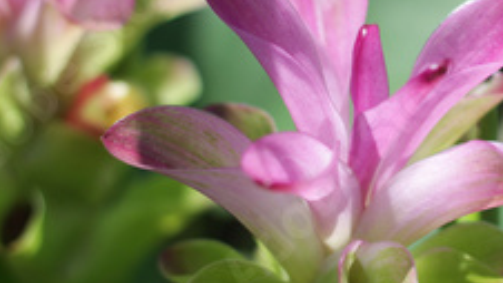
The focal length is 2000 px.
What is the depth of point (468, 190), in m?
0.386
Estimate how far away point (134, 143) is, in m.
0.378
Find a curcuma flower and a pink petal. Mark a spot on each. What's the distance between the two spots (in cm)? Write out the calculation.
Curcuma flower: at (352, 125), depth ≈ 39.9 cm
Pink petal: at (219, 177), depth ≈ 38.1 cm
Difference across the image ≈ 2.7 cm
Depth difference = 39.9 - 38.1 = 1.8 cm
Distance = √(difference across the image² + depth difference²) = √(2.7² + 1.8²) = 3.2 cm
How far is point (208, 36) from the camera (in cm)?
68.1
